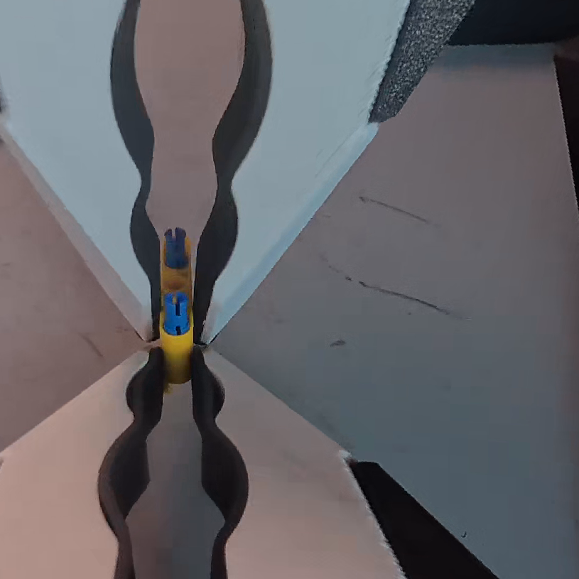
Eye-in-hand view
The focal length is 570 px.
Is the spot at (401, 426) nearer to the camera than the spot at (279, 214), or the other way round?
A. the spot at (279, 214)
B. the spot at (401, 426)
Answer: A
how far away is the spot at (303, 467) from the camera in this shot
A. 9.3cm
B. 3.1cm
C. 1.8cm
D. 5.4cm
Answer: A
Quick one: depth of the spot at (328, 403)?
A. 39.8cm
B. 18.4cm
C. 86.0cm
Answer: B
